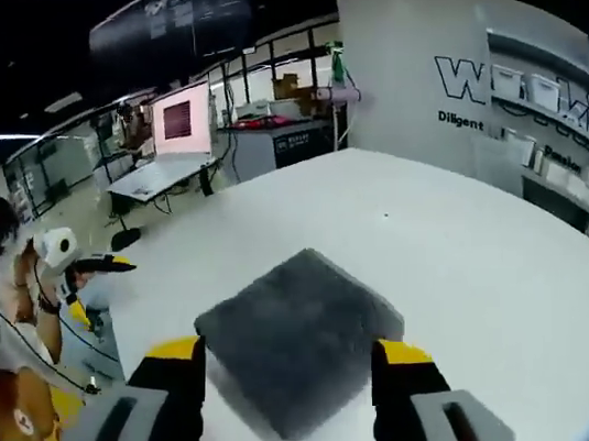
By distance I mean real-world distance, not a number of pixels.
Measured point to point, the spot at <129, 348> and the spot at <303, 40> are 441.5 centimetres apart.
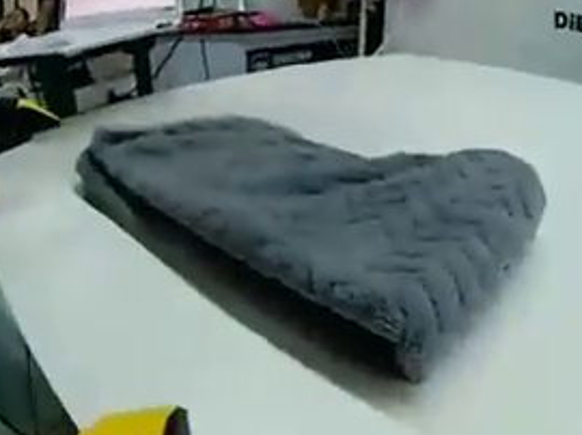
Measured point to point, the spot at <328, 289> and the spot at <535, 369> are 10.5 centimetres apart.
